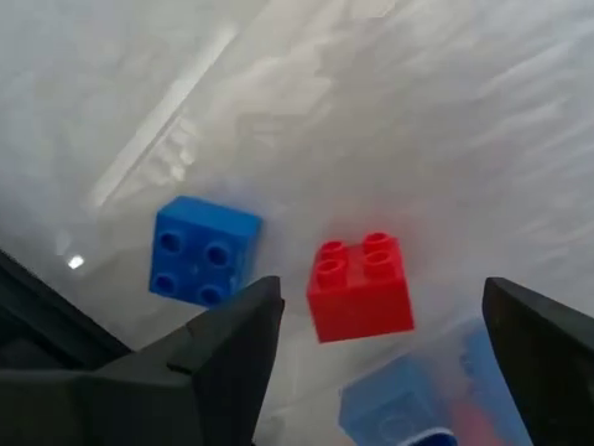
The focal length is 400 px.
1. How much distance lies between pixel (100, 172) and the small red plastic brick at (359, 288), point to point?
~10.4 centimetres
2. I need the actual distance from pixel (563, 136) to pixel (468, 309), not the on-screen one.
~7.2 centimetres
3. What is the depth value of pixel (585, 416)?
~6.1 centimetres
